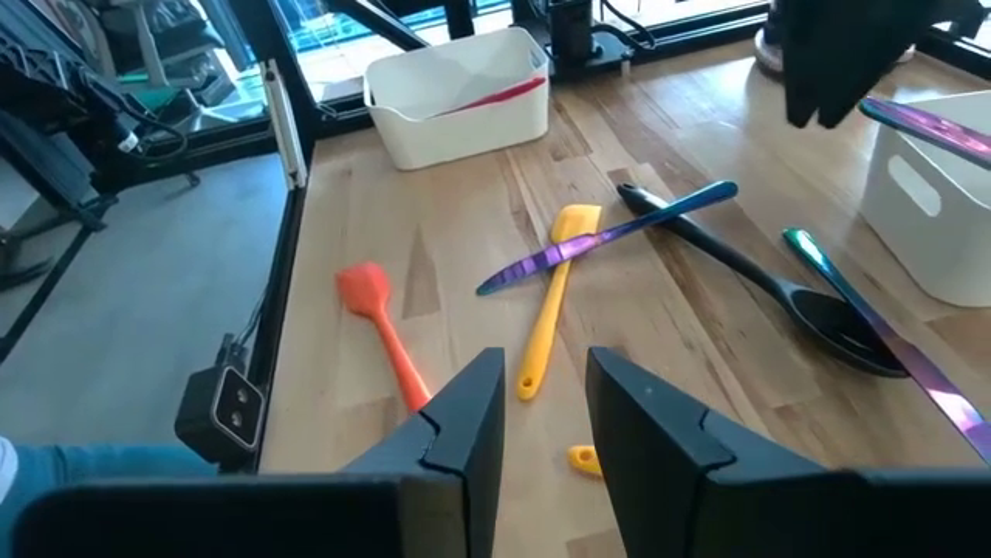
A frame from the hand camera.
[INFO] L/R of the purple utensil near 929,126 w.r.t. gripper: Right.
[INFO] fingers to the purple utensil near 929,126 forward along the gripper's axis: 26.2 centimeters.
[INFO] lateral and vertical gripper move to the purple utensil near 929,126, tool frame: 28.3 centimeters right, then 3.4 centimeters up.
